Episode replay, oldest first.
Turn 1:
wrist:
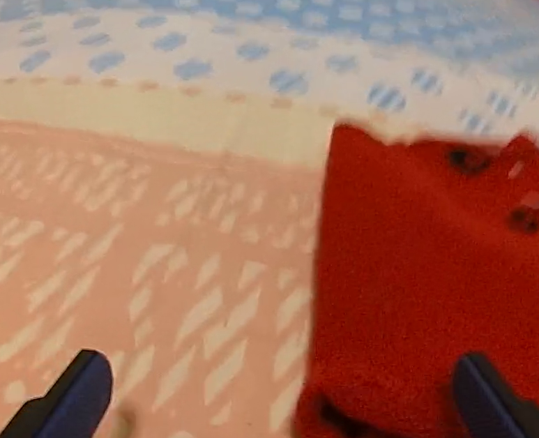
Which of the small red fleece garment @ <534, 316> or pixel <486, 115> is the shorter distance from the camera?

the small red fleece garment @ <534, 316>

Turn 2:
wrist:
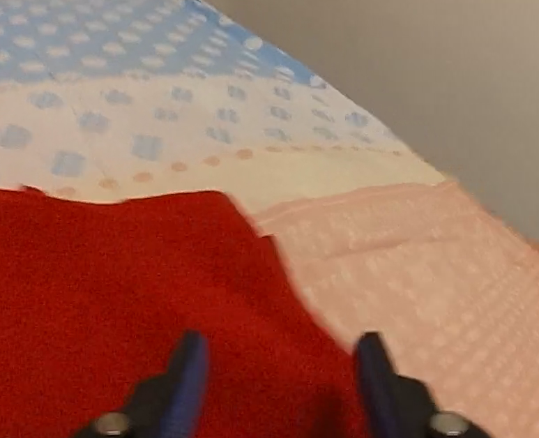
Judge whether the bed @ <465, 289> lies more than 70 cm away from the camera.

nope

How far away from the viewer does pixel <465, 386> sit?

26 cm

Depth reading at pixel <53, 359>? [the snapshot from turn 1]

14 cm

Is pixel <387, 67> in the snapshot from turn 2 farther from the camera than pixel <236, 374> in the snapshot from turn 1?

yep

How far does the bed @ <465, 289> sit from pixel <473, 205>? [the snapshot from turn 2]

20 cm

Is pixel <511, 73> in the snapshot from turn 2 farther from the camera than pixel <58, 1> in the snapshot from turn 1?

yep

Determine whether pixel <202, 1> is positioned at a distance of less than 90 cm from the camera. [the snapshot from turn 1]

yep

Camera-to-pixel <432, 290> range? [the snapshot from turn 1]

15 cm

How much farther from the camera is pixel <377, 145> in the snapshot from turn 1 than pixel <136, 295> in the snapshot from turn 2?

3 cm

